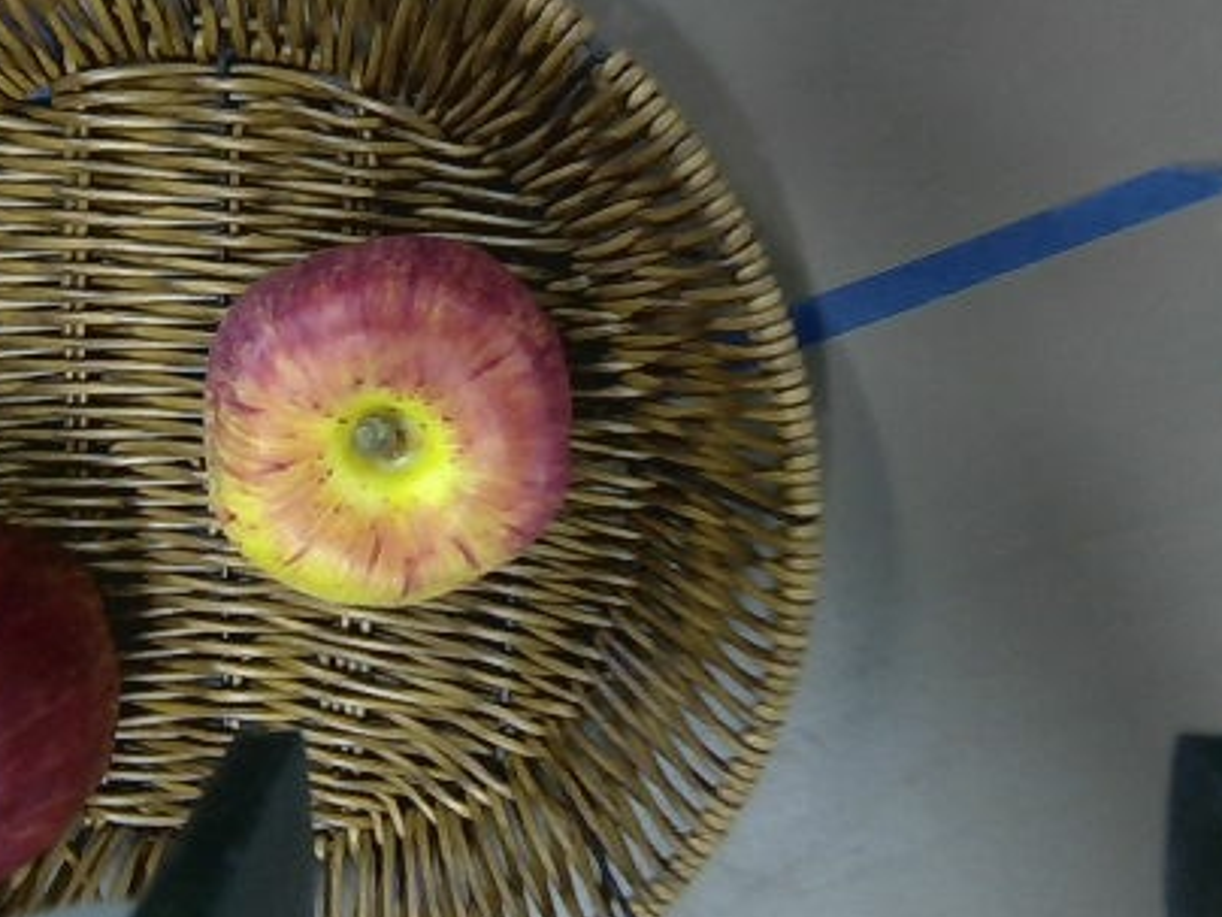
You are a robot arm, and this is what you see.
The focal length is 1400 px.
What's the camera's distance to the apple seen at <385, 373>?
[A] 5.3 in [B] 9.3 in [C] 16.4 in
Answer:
B
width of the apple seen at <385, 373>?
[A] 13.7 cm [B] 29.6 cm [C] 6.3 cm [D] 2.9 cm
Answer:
C
